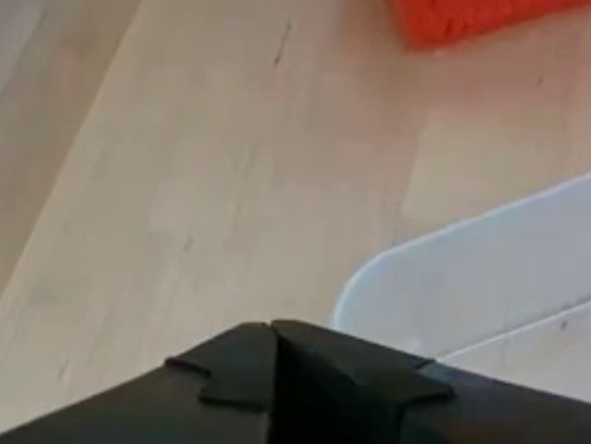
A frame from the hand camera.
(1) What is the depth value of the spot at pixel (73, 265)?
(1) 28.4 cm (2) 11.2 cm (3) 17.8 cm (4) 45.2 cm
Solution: (1) 28.4 cm
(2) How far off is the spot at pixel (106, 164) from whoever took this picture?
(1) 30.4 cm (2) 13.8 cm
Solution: (1) 30.4 cm
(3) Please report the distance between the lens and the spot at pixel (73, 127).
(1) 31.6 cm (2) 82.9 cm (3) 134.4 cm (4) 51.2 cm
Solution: (1) 31.6 cm
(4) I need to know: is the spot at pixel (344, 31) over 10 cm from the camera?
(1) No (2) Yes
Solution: (2) Yes
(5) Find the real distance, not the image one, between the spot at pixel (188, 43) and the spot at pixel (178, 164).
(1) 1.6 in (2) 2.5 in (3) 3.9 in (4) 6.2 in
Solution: (2) 2.5 in
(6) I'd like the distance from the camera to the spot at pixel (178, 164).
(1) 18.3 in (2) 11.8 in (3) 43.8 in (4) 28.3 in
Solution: (2) 11.8 in
